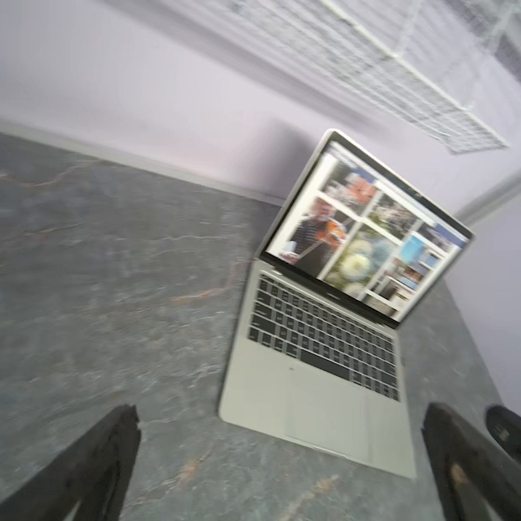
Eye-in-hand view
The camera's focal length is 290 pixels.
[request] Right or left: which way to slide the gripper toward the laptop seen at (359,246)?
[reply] Right
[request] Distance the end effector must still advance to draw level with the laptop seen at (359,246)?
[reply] 360mm
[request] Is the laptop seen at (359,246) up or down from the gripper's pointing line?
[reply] Down
